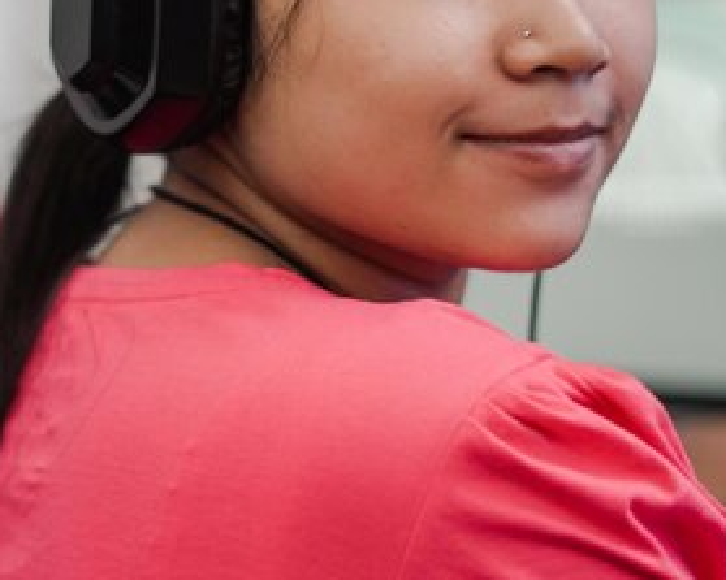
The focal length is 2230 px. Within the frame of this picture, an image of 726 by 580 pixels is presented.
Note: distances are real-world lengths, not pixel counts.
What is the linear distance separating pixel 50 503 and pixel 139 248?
13 cm

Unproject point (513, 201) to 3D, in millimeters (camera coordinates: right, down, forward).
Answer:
(59, -35, 872)

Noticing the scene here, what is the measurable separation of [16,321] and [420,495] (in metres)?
0.34

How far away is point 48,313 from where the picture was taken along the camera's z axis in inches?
37.9

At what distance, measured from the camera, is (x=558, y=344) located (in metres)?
1.77

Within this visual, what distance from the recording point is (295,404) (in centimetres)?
76

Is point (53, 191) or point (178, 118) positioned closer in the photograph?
point (178, 118)

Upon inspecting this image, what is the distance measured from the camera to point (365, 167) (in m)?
0.87

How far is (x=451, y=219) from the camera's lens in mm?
873

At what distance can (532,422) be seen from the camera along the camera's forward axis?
732 mm

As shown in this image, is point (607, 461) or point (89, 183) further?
point (89, 183)

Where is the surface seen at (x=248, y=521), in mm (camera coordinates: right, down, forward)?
(-38, 78, 761)

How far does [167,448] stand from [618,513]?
17cm

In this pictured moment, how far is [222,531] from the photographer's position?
2.53 feet

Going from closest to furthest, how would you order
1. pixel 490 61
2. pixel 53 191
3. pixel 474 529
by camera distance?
1. pixel 474 529
2. pixel 490 61
3. pixel 53 191

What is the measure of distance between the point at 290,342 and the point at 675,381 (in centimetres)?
100

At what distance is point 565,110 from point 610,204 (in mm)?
891

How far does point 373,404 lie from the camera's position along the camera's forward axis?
74 cm

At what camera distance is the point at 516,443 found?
28.6 inches

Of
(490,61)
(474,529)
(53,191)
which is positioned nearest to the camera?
(474,529)

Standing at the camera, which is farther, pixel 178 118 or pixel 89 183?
pixel 89 183

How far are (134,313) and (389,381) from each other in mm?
172

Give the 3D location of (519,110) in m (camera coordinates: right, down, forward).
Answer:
(0.06, -0.07, 0.86)
